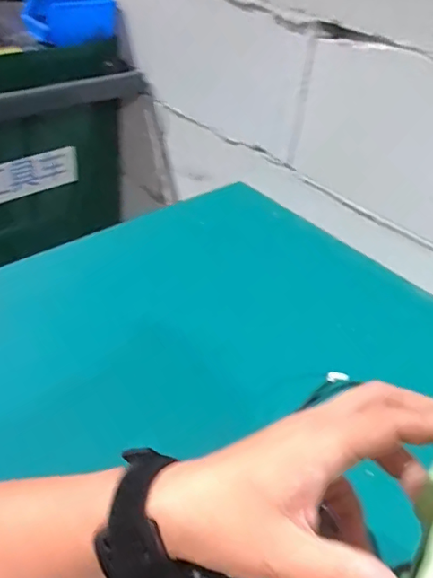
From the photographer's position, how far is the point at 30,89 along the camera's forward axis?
31.16 inches

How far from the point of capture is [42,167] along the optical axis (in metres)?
0.932

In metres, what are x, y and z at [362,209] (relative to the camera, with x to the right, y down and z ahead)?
(0.194, -0.105, 0.688)

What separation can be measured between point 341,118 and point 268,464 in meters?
0.544

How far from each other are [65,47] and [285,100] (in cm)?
36.6

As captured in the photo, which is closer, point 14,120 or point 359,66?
point 359,66

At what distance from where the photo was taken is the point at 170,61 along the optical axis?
2.801 feet

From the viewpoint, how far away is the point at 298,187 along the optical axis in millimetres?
762

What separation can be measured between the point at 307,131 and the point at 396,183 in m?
0.144

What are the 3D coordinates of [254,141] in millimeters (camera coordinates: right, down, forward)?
(58, -228, 795)

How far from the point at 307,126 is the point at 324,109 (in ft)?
0.124

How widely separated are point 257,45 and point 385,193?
0.269m

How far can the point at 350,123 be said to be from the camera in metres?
0.651

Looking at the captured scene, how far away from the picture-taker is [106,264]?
0.743 m

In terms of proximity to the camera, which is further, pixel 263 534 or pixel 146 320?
pixel 146 320

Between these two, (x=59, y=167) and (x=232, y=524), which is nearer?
(x=232, y=524)

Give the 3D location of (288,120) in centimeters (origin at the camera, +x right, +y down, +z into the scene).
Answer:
(10.1, -23.7, 72.5)

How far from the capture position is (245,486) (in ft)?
0.724

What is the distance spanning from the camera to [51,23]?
807mm

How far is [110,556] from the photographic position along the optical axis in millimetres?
236

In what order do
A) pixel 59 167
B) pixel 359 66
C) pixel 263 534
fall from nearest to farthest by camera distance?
pixel 263 534, pixel 359 66, pixel 59 167

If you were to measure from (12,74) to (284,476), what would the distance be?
799mm

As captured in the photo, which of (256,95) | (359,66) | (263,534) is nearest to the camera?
(263,534)
